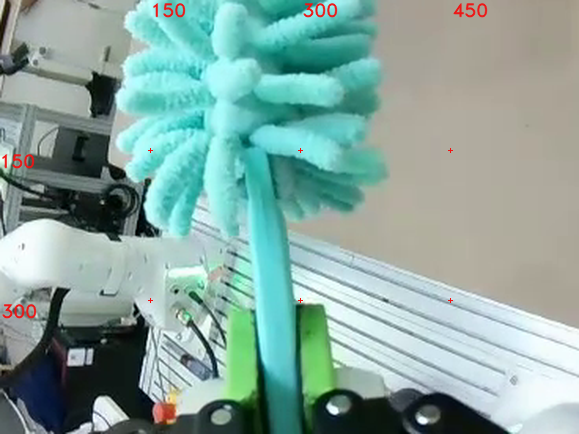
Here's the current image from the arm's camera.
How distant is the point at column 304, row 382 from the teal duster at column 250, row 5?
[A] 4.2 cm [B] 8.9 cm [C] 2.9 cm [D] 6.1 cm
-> B
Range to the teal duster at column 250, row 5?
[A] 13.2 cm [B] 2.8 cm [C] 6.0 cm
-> A
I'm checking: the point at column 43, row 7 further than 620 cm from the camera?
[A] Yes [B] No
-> B
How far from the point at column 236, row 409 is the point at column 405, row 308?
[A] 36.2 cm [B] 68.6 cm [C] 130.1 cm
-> B
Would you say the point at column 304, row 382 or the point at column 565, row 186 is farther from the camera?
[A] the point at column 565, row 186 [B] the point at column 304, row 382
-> A
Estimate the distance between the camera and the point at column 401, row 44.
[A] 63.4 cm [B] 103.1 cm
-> A
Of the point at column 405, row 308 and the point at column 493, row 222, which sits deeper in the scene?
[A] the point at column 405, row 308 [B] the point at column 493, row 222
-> A
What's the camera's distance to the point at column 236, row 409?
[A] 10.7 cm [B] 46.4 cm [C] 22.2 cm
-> A
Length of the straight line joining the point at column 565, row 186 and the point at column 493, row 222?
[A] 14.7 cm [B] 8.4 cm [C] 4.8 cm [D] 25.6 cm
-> B
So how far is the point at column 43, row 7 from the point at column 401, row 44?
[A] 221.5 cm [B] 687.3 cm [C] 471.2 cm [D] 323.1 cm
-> D
